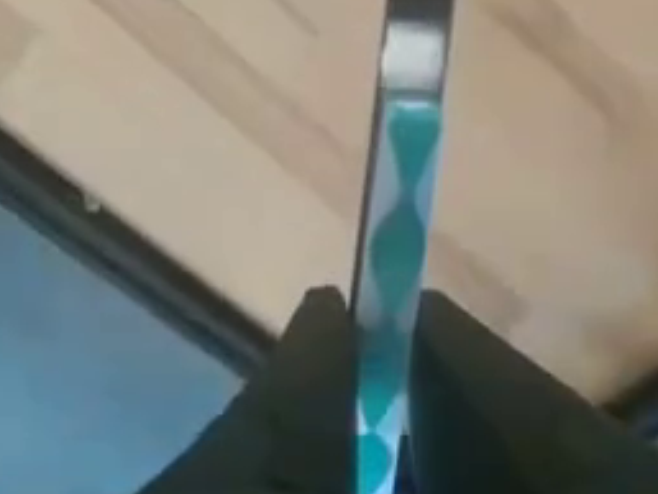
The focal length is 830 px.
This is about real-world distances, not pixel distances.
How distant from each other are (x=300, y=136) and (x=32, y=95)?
4.11 inches

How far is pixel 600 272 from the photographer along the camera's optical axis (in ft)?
1.135

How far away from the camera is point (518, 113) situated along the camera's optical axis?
0.308m

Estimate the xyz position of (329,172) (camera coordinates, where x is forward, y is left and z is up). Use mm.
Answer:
(324, 0, 29)

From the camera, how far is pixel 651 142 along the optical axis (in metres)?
0.313

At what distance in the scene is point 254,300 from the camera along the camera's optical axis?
1.184 feet

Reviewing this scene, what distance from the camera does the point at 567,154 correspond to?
31.7 cm

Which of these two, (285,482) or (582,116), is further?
(582,116)

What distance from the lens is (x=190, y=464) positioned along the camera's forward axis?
0.209 feet

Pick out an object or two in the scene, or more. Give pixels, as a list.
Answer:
- teal-patterned handle (403, 121)

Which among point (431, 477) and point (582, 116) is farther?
point (582, 116)

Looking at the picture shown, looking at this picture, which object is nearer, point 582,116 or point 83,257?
point 582,116

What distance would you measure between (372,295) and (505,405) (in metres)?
0.025

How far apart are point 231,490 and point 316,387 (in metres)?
0.018

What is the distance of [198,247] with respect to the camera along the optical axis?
34.7cm

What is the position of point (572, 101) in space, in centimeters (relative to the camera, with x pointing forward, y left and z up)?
(30.5, -8.9, 5.4)

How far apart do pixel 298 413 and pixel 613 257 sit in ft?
0.971

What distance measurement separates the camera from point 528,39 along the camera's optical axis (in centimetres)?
29.3
